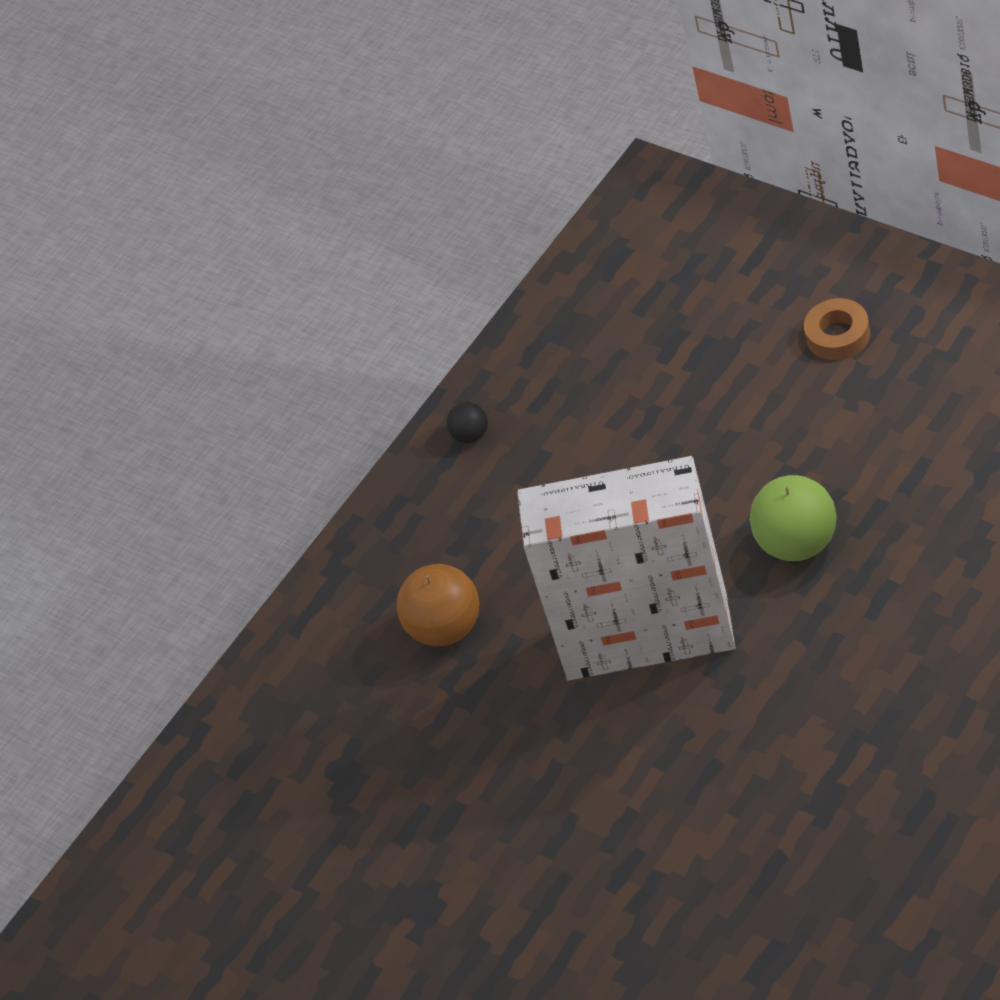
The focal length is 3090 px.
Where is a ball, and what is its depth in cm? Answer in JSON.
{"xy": [467, 422], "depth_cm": 295.5}
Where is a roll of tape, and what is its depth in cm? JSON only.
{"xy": [838, 342], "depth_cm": 294.4}
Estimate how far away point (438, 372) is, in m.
3.96
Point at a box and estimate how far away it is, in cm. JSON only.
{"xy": [626, 568], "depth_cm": 266.8}
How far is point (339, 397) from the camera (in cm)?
397.1
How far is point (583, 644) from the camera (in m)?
2.75
